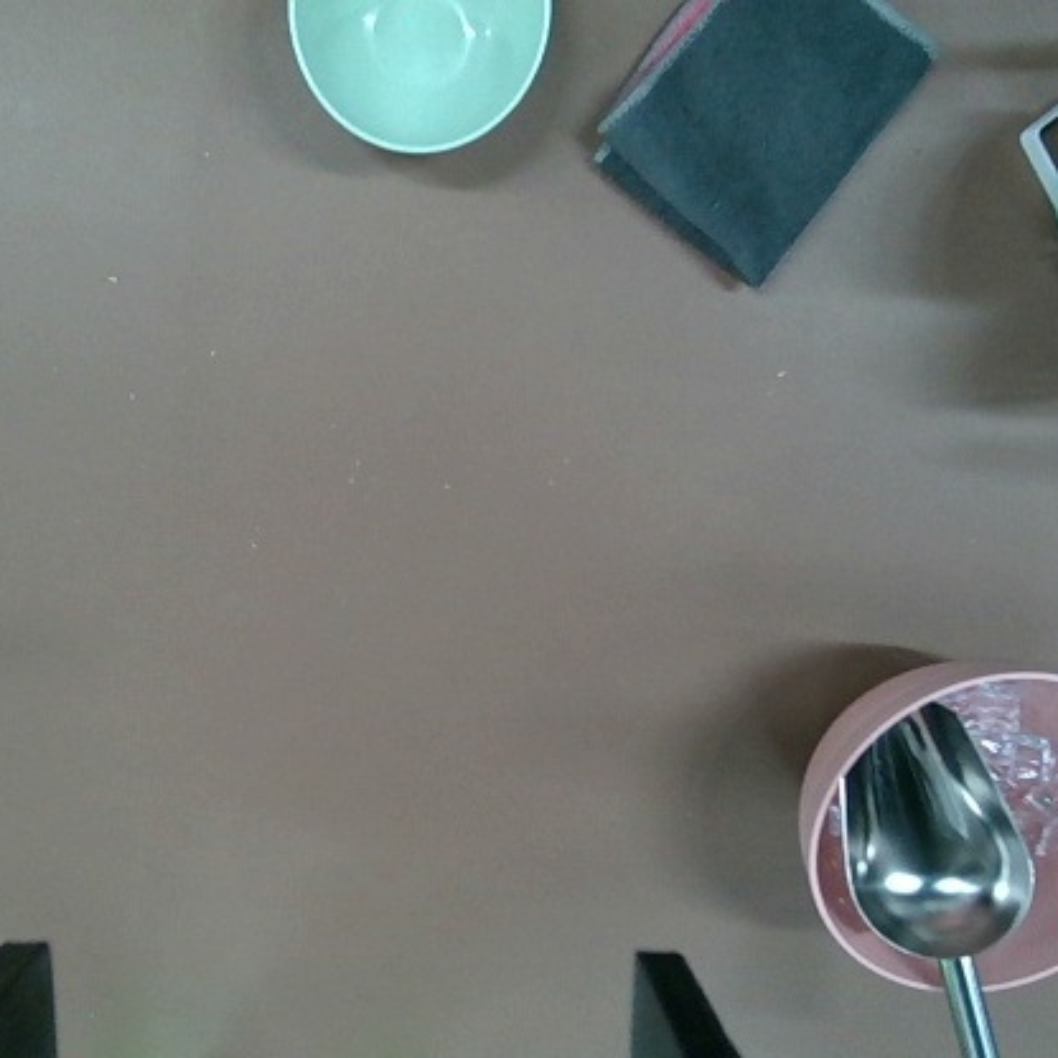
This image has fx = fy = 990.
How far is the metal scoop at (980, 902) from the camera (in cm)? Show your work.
Actual size ~ 8.1 cm
Opposite edges: (899, 946), (1034, 873)
Size in the image = sqrt((1034 - 899)**2 + (946 - 873)**2) = 153 px
Distance = focal length * actual size / size in the image = 990 * 8.1 / 153 = 52.4 cm
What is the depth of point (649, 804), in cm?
63.0
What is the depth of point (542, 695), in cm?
60.8
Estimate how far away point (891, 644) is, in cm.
59.5
